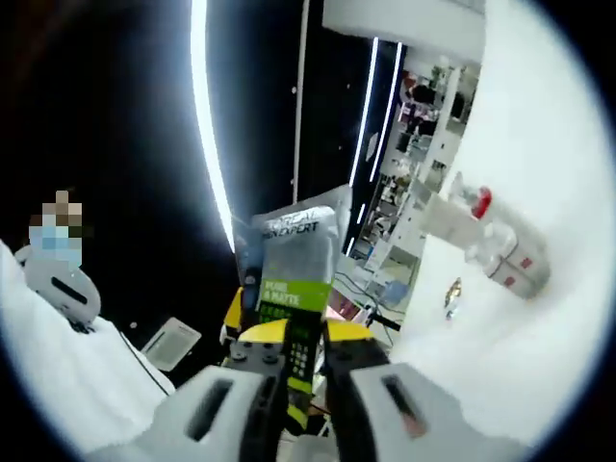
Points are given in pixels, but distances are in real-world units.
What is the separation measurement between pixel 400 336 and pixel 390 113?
5.734 m

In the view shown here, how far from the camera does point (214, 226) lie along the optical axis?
251.1 cm

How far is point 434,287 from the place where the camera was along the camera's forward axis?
20.01 inches

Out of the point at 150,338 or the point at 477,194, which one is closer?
the point at 477,194

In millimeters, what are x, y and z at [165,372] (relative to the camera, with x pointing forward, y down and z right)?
(2189, 2508, -2474)

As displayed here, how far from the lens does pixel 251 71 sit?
176.8 cm

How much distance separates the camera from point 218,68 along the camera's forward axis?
146.8 cm

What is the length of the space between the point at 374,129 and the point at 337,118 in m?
2.112

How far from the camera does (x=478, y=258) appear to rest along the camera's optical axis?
0.519 ft

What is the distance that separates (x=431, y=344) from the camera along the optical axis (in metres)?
0.330

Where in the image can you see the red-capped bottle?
[481, 204]

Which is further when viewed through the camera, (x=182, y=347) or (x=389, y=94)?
(x=389, y=94)

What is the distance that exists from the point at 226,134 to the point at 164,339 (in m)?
2.943

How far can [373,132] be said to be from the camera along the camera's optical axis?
5026 millimetres

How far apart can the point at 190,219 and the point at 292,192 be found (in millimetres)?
1868

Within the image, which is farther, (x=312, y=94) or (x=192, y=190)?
(x=312, y=94)

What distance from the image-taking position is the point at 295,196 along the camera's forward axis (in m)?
3.487

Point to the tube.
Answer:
(294,265)

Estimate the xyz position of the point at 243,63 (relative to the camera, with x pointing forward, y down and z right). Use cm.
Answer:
(162.9, -190.3, -71.0)

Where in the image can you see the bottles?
(515, 258)
